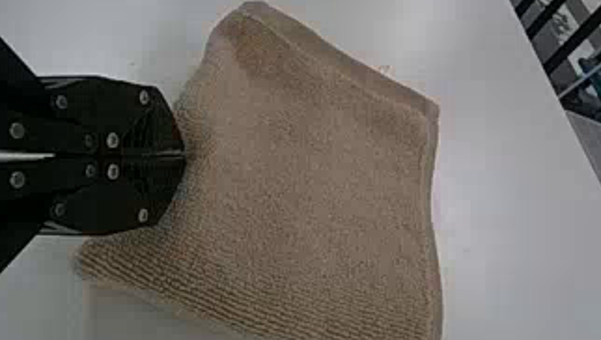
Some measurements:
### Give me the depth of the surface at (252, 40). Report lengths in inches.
12.9 inches

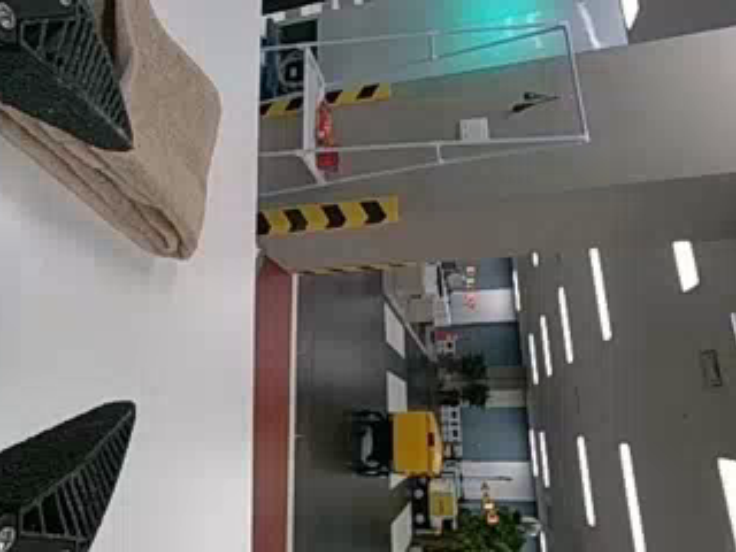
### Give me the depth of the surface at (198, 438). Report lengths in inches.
18.5 inches

